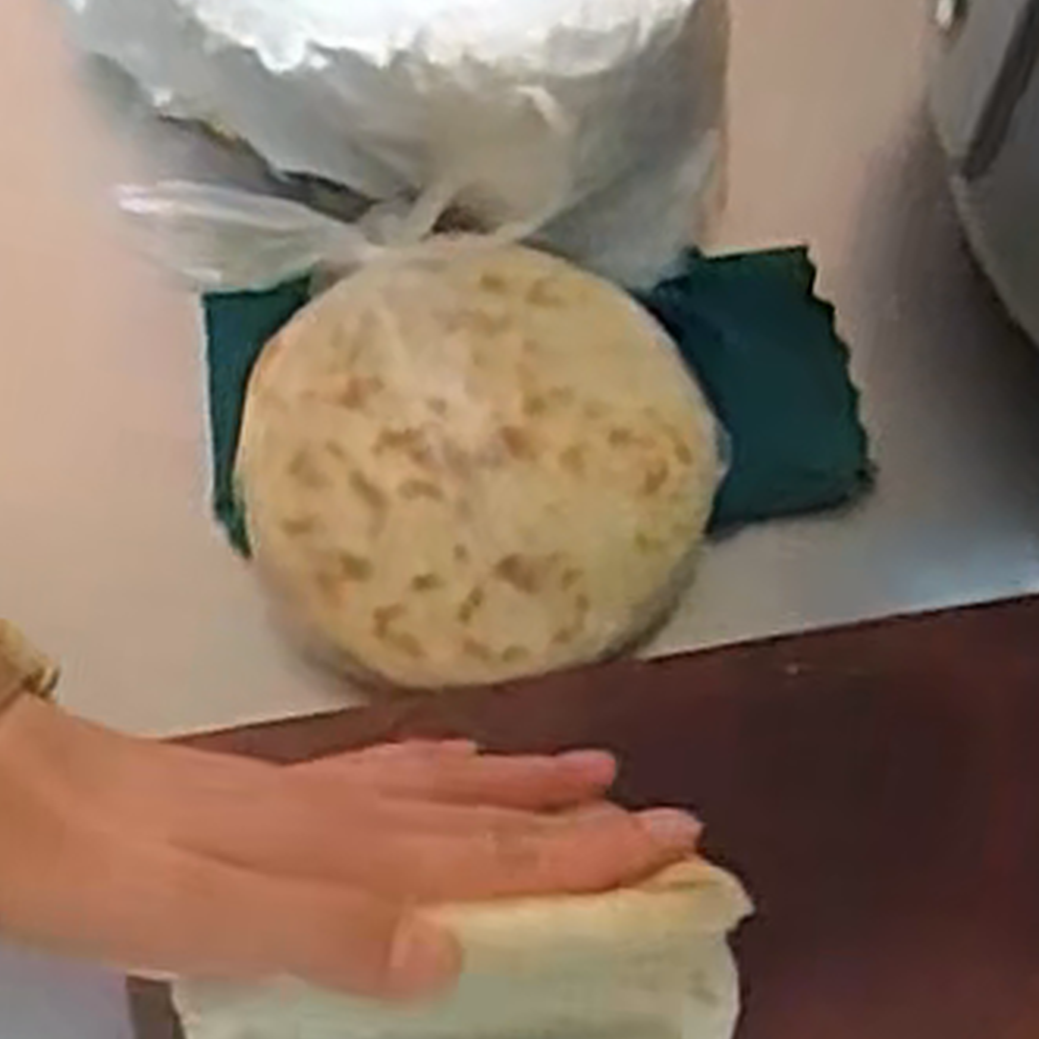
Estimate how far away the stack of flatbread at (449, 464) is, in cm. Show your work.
Edge pixels: (234, 464), (723, 464)
Real span ~ 13.4 cm
Apparent span = 723 - 234 = 489 px
Focal length ~ 1920 px
Depth = focal length * real span / apparent span = 1920 * 13.4 / 489 = 52.6 cm
